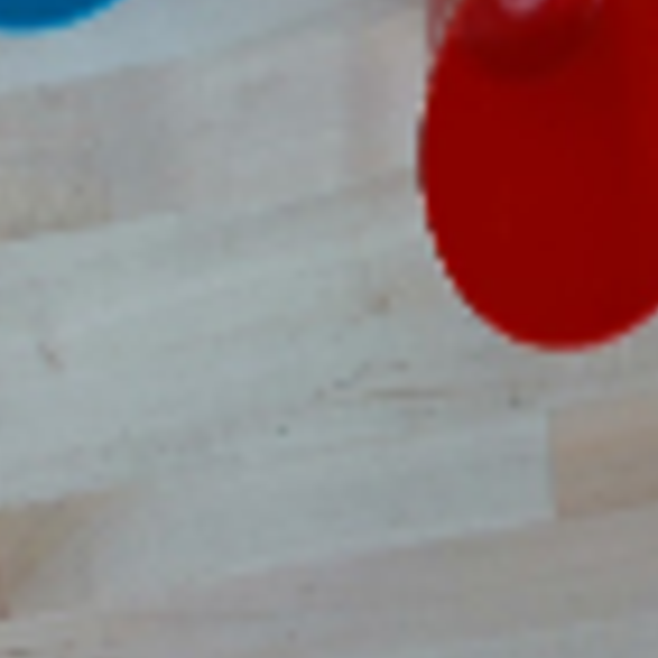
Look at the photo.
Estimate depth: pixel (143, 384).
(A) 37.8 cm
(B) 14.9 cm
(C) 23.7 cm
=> A
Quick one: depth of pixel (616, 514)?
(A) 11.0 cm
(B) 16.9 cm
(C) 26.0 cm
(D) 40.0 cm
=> D
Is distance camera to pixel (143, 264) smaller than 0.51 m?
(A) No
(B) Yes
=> B
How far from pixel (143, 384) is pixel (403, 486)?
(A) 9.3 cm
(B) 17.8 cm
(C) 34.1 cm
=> A
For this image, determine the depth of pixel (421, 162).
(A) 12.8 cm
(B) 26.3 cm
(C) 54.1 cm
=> B
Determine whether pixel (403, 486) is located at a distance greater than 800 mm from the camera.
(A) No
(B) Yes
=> A
